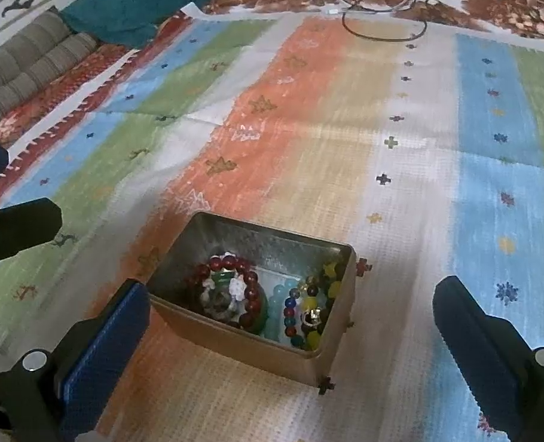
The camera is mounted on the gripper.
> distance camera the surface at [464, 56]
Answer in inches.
21.0 inches
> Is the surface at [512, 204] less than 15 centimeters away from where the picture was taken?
nope
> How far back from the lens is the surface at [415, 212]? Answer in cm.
34.8 centimeters
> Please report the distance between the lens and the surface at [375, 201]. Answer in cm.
36.8 centimeters
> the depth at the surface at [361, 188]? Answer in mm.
383 millimeters
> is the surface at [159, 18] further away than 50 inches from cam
nope
